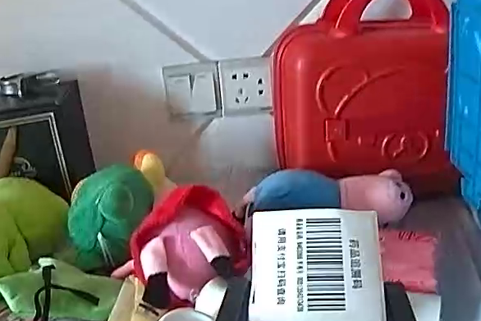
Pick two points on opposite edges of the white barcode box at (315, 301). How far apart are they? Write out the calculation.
Actual span ≈ 2.9 cm
Endpoints: (250, 301), (383, 301)
Apparent span = 383 − 250 = 133 px
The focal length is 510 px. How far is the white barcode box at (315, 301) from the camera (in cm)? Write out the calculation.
Distance = focal length × actual span ÷ apparent span = 510 × 2.9 ÷ 133 = 11.1 cm
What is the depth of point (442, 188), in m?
0.678
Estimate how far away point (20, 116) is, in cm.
57.7
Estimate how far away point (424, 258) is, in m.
0.497
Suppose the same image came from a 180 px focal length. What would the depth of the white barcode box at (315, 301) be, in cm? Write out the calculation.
Distance = focal length × actual span ÷ apparent span = 180 × 2.9 ÷ 133 = 3.9 cm
